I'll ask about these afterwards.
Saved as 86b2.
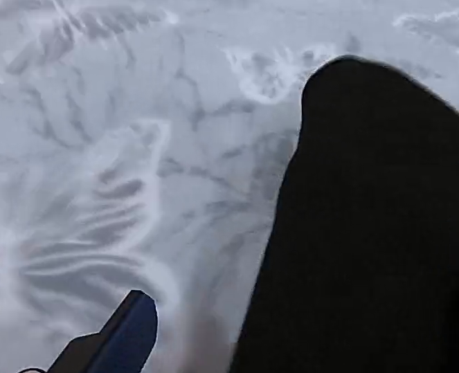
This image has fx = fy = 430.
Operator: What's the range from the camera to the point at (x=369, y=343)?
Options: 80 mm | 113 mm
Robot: 113 mm
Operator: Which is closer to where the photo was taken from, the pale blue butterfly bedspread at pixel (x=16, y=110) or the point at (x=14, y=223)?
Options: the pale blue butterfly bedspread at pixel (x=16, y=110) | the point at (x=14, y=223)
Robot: the point at (x=14, y=223)
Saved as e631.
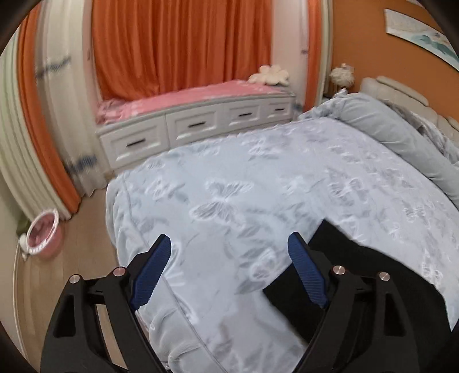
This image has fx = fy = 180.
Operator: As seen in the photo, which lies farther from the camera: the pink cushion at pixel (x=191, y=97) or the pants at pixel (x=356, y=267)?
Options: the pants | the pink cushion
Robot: the pink cushion
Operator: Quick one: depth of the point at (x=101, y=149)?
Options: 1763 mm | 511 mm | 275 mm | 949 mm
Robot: 949 mm
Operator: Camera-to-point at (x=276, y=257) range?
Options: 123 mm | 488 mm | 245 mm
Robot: 245 mm
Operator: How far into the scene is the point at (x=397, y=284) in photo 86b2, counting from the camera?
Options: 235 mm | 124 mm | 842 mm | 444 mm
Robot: 124 mm
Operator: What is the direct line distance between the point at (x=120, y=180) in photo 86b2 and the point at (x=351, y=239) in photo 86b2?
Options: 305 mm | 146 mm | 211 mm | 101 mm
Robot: 101 mm
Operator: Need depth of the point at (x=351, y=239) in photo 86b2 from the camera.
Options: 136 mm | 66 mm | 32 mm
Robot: 136 mm
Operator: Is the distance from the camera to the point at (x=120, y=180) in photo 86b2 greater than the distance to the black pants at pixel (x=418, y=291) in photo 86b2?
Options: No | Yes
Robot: Yes
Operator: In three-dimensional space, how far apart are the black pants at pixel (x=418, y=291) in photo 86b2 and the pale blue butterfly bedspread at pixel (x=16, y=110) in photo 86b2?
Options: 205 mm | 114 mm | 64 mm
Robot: 205 mm
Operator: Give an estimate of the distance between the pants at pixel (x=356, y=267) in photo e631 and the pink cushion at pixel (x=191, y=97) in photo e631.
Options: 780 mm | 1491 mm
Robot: 1491 mm
